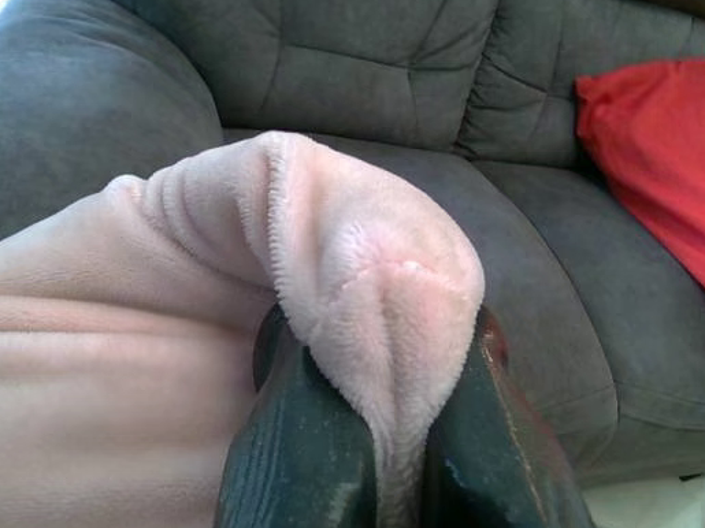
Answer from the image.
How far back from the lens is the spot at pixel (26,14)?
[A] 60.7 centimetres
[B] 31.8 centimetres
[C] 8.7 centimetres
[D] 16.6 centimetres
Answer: [A]
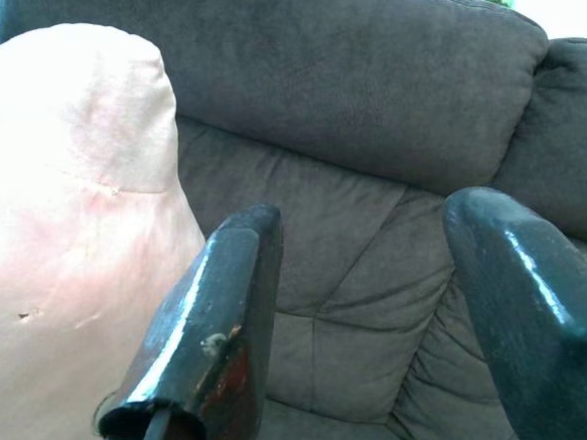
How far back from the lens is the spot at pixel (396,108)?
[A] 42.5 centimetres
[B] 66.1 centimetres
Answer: [A]
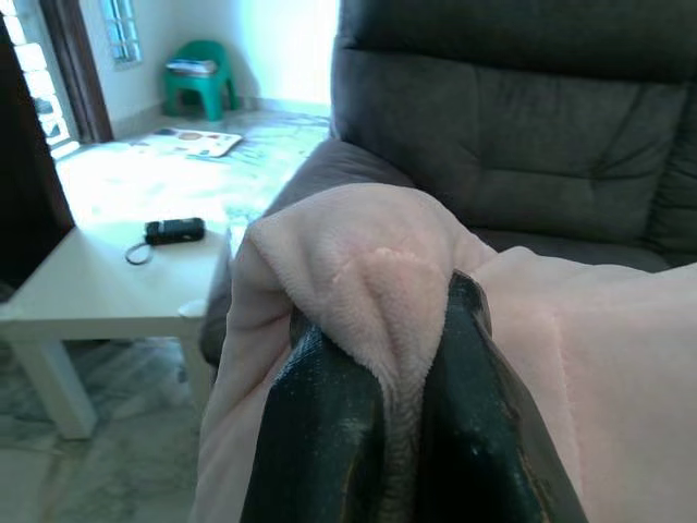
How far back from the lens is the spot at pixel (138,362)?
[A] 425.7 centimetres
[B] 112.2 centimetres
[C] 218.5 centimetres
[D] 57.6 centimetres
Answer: [B]
